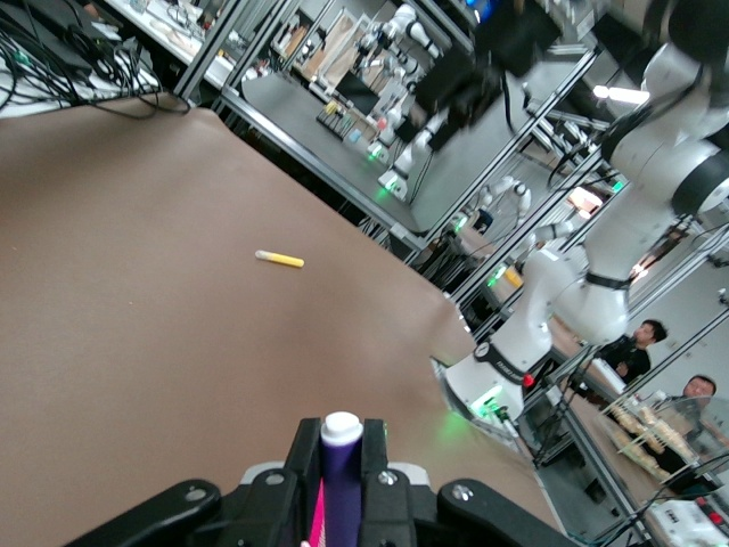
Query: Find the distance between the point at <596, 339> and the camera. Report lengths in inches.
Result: 34.6 inches.
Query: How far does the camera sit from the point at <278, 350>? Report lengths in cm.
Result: 69.3 centimeters.
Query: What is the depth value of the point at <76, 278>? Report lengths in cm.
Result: 52.5 centimeters.
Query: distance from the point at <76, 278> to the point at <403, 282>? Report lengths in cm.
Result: 106.0 centimeters.
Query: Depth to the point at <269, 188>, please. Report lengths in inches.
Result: 50.2 inches.
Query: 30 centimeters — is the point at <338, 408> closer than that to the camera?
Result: No.
